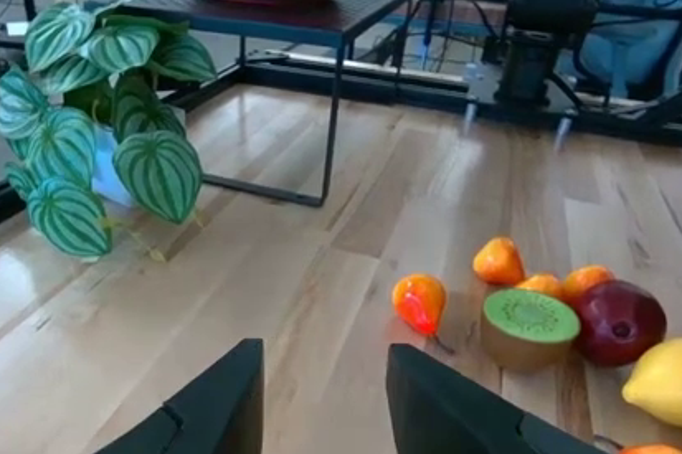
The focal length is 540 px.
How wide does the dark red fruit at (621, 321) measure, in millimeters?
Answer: Just about 47 mm.
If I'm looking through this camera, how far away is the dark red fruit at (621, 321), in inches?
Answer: About 11.1 in from the camera.
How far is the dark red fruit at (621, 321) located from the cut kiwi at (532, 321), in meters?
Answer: I'd say 0.047 m.
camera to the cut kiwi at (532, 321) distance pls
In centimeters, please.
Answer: Its depth is about 28.5 cm.
